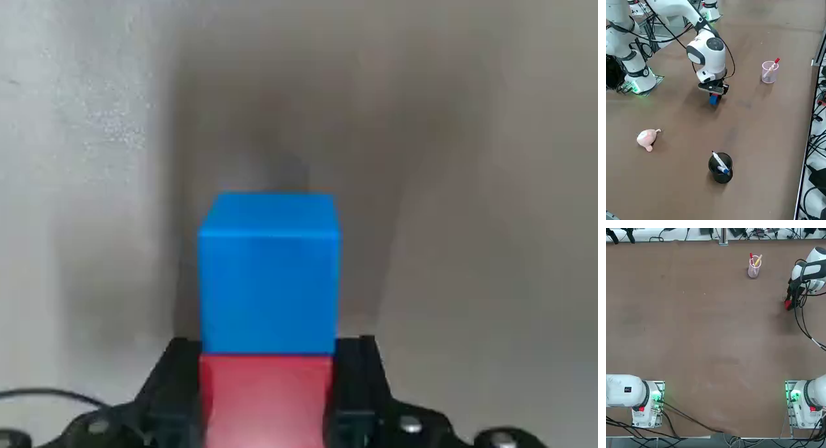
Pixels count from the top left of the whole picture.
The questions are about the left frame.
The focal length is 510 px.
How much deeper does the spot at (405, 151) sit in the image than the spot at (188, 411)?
Approximately 50 millimeters
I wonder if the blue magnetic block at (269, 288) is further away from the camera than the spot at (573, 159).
No
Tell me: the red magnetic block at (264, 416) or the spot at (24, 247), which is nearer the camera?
The red magnetic block at (264, 416)
